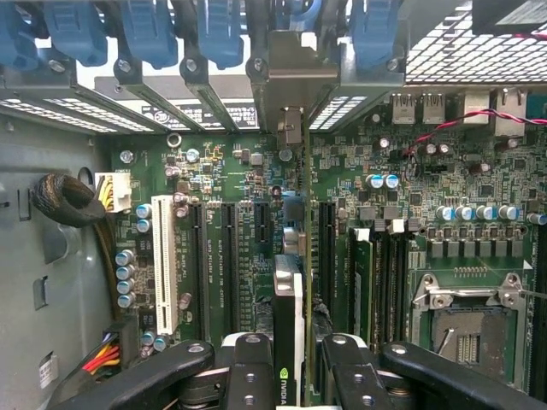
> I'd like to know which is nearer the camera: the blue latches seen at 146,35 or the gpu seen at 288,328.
the blue latches
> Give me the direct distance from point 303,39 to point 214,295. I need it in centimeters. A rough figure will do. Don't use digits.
seventeen centimetres
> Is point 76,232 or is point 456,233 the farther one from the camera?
point 456,233
